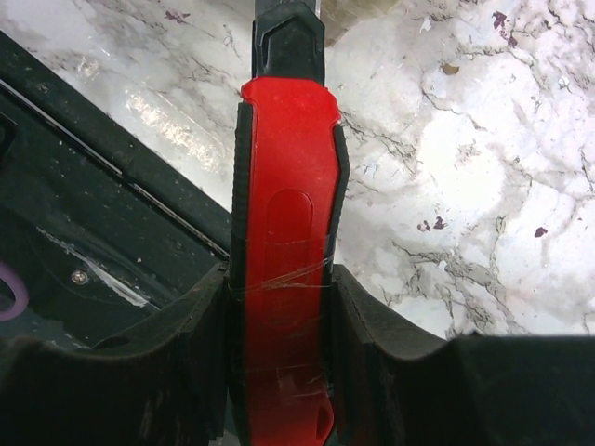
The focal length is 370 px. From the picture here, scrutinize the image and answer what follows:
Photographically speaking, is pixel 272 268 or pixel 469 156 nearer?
pixel 272 268

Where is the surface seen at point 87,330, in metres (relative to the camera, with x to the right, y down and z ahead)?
(-0.163, 0.081, 0.277)

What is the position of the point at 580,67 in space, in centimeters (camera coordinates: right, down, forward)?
(18.4, -10.4, 23.6)

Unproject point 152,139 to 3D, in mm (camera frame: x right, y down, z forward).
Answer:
(-97, -57, 240)

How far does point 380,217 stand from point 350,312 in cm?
17.9

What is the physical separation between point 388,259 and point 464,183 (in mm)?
77

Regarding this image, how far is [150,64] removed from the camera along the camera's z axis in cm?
22.6

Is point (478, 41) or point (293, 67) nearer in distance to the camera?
point (293, 67)

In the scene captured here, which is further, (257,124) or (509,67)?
(509,67)

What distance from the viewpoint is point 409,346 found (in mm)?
68

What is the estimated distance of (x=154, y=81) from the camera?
0.229 metres

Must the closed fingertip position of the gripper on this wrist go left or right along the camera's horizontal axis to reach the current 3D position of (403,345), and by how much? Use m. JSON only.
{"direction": "right", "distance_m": 0.025}

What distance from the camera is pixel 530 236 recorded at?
10.70 inches

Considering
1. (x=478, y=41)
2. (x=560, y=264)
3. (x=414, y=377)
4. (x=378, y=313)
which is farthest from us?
(x=560, y=264)

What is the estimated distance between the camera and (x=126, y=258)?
26.4cm

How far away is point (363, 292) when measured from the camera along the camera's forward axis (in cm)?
10.7

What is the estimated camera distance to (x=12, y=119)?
0.768 feet

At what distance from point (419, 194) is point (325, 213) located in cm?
16.9

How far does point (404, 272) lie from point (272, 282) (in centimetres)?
18.9

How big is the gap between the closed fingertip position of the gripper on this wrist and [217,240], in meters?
0.130

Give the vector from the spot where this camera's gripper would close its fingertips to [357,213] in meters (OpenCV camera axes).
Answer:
(0.047, -0.028, 0.112)

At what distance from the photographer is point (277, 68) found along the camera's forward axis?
0.107m

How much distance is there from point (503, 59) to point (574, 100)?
2.33 inches

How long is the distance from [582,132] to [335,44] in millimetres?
182

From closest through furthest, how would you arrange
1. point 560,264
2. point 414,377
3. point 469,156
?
point 414,377
point 469,156
point 560,264

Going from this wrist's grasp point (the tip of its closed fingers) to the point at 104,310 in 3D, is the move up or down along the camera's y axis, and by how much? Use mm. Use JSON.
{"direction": "down", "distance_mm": 45}

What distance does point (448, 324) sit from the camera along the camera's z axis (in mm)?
292
